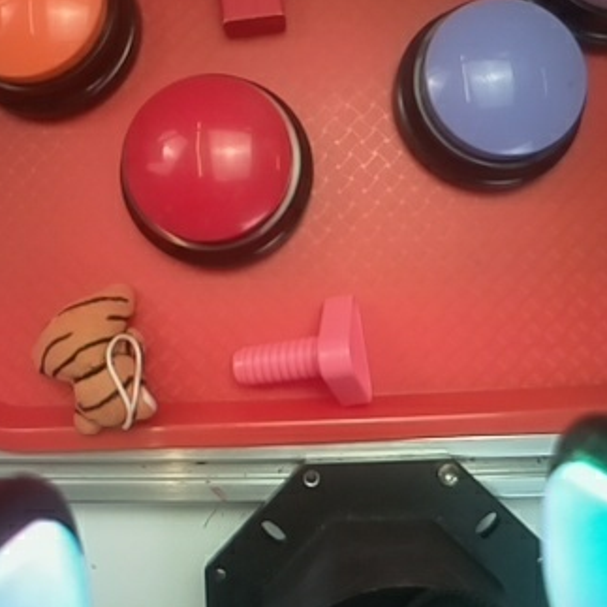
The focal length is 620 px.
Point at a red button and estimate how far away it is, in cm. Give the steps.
Location: (209, 164)
Opposite edges: (121, 169), (309, 169)
Size in the image = 309 − 121 = 188 px
Physical size ≈ 8.3 cm
Depth = focal length × physical size / size in the image = 620 × 8.3 / 188 = 27.4 cm
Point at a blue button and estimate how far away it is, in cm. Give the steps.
Location: (500, 79)
Opposite edges: (420, 43), (578, 122)
Size in the image = √((578 − 420)² + (122 − 43)²) = 177 px
Physical size ≈ 7.8 cm
Depth = focal length × physical size / size in the image = 620 × 7.8 / 177 = 27.3 cm
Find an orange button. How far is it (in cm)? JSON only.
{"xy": [29, 6], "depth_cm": 27.0}
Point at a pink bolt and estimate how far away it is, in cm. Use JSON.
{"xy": [309, 359], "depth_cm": 27.3}
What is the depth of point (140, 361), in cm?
26.8
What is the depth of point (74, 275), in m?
0.294
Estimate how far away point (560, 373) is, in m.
0.294
